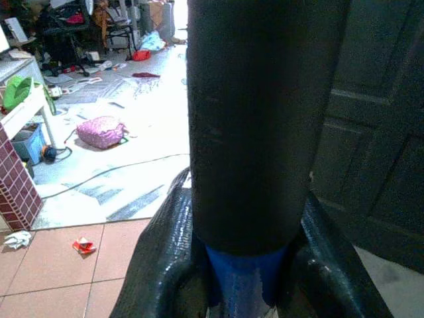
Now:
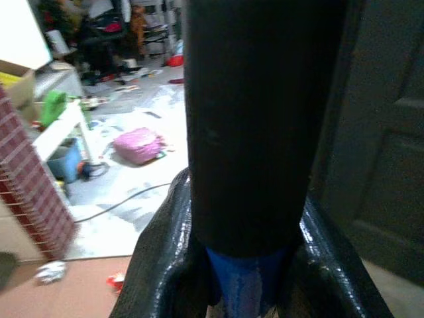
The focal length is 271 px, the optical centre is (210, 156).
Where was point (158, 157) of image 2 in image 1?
[120, 142]
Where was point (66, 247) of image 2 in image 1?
[33, 219]
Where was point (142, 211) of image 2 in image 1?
[105, 187]
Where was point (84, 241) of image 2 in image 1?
[50, 214]
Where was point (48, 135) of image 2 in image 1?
[13, 116]
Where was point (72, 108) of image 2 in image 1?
[37, 93]
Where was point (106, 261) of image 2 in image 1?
[71, 229]
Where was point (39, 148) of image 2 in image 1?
[5, 126]
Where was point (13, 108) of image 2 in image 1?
out of view
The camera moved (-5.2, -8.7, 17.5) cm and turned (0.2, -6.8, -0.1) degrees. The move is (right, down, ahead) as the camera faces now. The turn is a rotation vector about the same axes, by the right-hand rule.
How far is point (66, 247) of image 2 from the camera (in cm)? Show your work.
Match in image 1: (33, 219)
Lens distortion: small
With the camera's turn undone = (33, 219) rotated by (-0.2, 6.8, 0.1) degrees = (76, 216)
Parallax in y = 216 - 247 = -31 px
Pixels from centre = 216 - 156 = 60 px
Depth = (focal length * move down - pixels from centre * move ahead) / parallax = (271 * (-8.7) - 60 * 17.5) / (-31) = (-2357.7 - 1050) / (-31) = -3407.7 / (-31) = 109.9 cm
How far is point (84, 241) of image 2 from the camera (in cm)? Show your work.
Match in image 1: (50, 214)
Lens distortion: small
With the camera's turn undone = (50, 214) rotated by (-0.2, 6.8, 0.1) degrees = (91, 211)
Parallax in y = 211 - 241 = -30 px
Pixels from centre = 211 - 156 = 55 px
Depth = (focal length * move down - pixels from centre * move ahead) / parallax = (271 * (-8.7) - 55 * 17.5) / (-30) = (-2357.7 - 962.5) / (-30) = -3320.2 / (-30) = 110.7 cm
